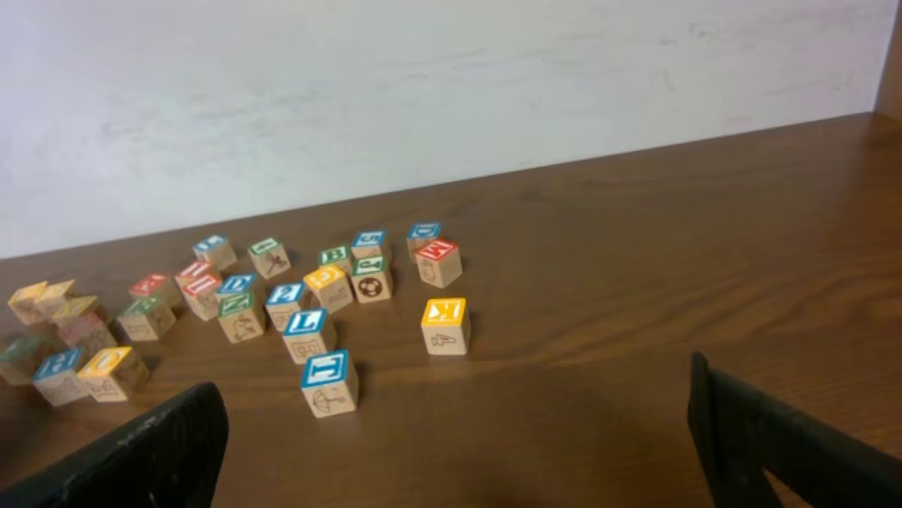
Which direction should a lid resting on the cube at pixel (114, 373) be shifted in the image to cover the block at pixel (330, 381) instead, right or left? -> right
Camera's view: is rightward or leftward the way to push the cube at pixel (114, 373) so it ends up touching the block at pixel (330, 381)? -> rightward
